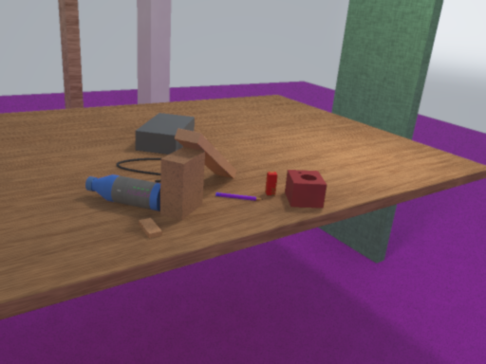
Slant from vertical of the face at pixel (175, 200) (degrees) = 0
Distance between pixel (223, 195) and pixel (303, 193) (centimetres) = 17.4
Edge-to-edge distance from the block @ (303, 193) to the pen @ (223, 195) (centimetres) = 5.8
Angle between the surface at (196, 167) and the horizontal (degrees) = 90
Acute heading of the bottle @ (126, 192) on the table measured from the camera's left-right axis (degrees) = 16
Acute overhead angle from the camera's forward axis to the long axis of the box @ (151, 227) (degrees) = 33
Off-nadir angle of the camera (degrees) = 68
